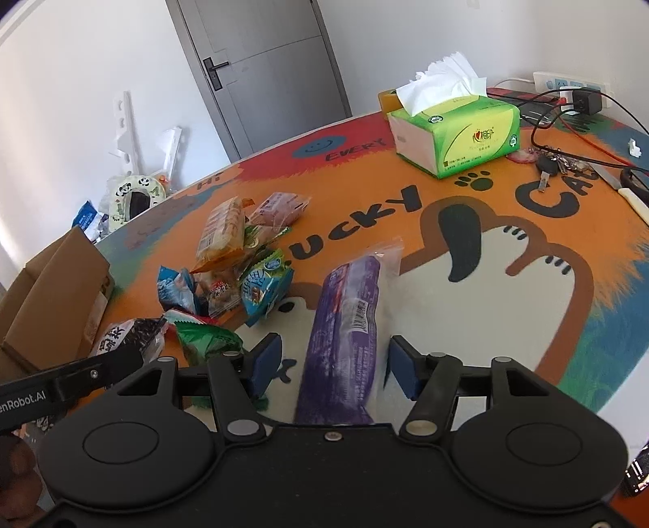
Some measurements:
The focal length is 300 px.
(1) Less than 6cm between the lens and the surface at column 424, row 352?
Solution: Nope
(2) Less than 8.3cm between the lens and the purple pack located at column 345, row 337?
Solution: Nope
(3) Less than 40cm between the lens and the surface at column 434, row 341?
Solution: Yep
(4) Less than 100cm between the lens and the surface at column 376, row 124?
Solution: Yep
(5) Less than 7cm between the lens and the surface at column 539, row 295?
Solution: Nope
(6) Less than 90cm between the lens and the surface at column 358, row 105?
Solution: Nope
